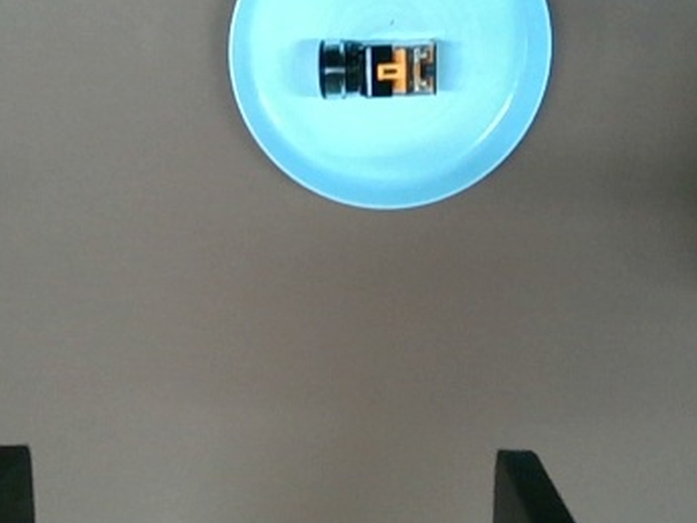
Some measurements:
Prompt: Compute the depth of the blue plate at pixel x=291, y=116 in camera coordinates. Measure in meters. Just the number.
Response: 0.474

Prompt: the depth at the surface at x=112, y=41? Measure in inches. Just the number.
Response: 18.2

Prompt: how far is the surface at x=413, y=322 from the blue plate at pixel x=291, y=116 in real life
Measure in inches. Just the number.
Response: 6.5

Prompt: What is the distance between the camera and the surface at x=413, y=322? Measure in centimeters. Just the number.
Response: 53.9

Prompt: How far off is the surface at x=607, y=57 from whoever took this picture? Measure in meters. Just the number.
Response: 0.466

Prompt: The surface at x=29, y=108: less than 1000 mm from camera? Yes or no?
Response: yes

